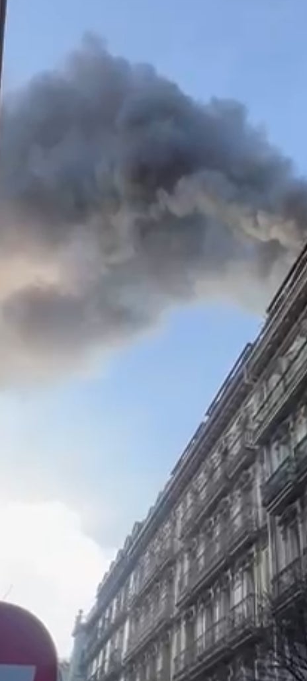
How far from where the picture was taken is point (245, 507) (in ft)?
67.2

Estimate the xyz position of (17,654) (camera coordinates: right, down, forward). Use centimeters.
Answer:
(-42, 98, 198)

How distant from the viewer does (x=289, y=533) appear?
658 inches

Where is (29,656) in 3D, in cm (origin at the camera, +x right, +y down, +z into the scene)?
(-38, 99, 198)

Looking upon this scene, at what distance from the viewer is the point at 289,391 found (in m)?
18.2

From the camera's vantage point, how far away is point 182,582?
2527 centimetres

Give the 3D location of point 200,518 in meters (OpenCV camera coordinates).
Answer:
(1.86, 6.96, 24.57)

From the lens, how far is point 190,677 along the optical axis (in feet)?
67.4

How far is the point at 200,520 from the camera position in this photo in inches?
968

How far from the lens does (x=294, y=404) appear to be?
1835 centimetres

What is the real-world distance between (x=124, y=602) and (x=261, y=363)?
19927mm

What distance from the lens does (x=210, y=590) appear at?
71.0 feet

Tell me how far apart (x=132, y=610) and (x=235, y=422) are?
14.1m

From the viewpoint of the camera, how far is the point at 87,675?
4413 centimetres
